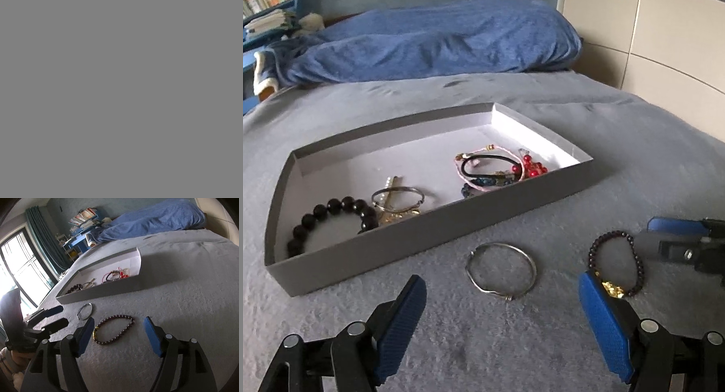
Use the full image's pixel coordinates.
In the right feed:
which farther the grey bedspread at (503,371) or the point at (402,265): the point at (402,265)
which farther the point at (366,269) or the point at (587,24): the point at (587,24)
which farther the point at (692,308) or the point at (613,147): the point at (613,147)
which farther the point at (441,7) or the point at (409,210): the point at (441,7)
the grey bedspread at (503,371) / the point at (692,308) distance: 6 inches
